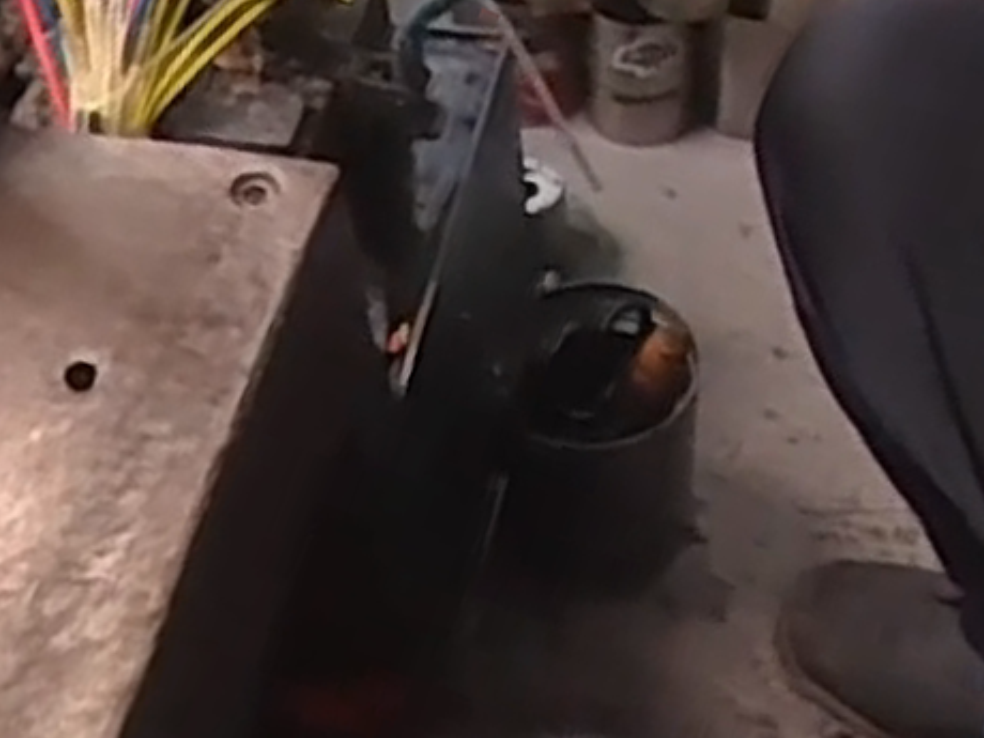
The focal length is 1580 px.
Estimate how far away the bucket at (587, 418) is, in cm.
98.0
